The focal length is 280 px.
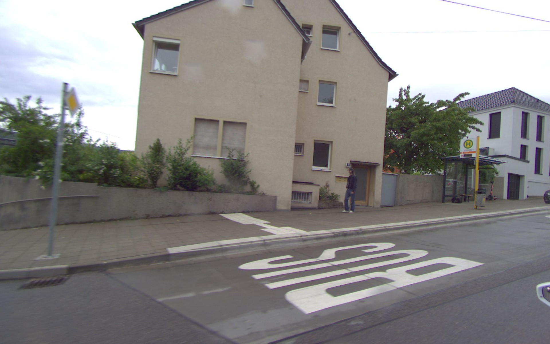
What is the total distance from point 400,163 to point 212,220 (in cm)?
1792

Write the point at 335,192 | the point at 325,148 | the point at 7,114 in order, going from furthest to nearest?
1. the point at 325,148
2. the point at 335,192
3. the point at 7,114

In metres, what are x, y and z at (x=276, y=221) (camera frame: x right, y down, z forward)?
(-0.01, 1.38, 8.66)

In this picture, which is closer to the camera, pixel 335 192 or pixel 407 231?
pixel 407 231

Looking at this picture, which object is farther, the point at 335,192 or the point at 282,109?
the point at 335,192

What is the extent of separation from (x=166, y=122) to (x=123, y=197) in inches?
144

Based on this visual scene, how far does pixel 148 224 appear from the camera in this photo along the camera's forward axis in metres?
8.13

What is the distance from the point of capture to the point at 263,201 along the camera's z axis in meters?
11.5

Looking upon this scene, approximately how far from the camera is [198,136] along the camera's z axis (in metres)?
11.7

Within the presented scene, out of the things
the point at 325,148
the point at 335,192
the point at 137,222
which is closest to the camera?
the point at 137,222

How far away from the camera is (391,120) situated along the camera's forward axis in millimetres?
19398

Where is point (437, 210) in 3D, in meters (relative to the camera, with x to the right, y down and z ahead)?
(6.61, 1.45, 11.61)

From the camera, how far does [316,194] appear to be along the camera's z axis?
43.1 ft

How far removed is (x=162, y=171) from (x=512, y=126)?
96.1ft

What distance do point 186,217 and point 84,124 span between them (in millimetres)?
5432

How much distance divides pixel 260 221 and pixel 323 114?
7885 millimetres

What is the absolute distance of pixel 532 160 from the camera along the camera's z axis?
2641cm

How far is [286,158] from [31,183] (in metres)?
8.47

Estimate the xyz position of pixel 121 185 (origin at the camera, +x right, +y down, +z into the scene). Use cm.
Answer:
(-499, 36, 904)

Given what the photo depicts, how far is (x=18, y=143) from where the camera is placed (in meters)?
8.65

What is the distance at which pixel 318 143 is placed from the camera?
16981mm

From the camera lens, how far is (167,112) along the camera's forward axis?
37.3ft

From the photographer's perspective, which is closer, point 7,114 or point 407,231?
point 407,231
